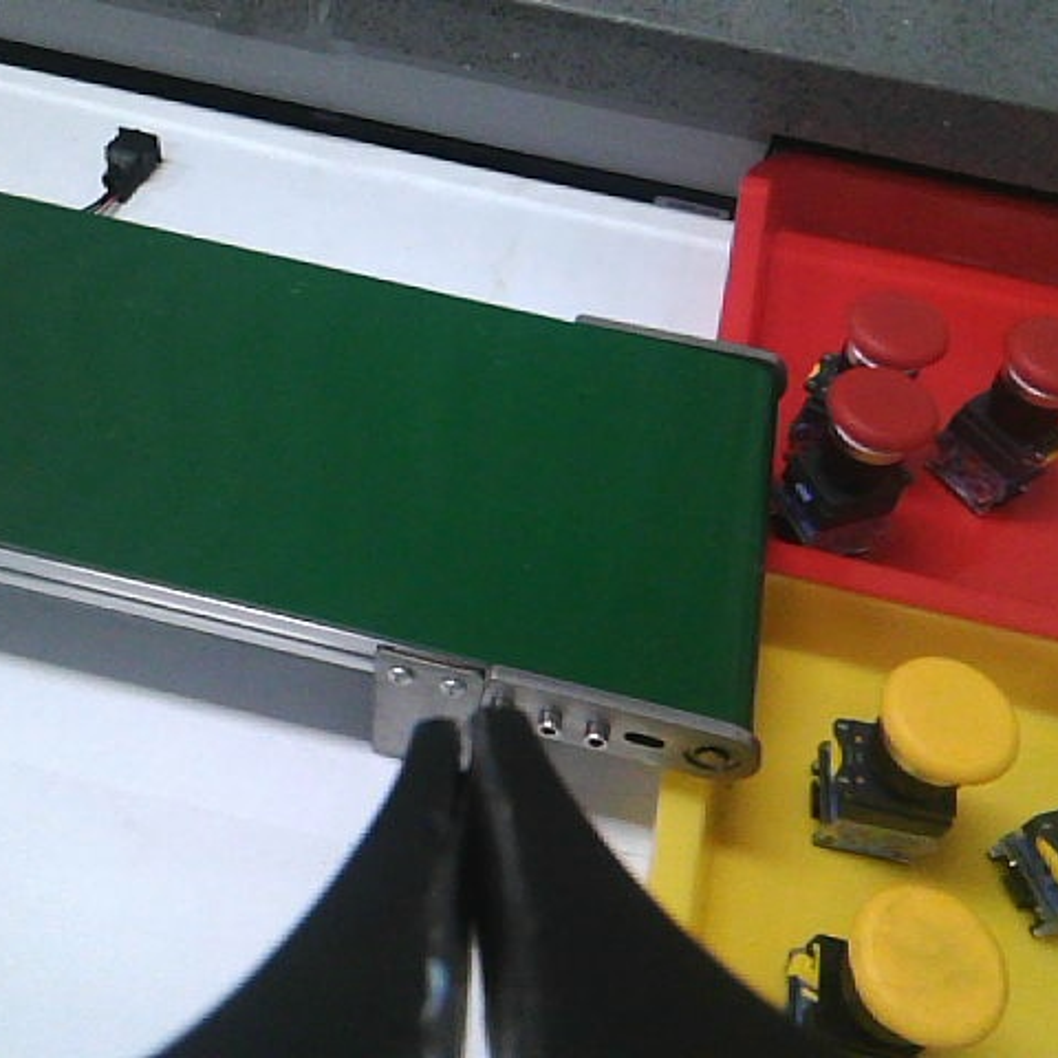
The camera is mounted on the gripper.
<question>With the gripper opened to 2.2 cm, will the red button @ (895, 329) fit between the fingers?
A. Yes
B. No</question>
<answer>B</answer>
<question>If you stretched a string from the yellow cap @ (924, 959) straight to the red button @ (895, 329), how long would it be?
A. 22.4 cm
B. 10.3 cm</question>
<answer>A</answer>
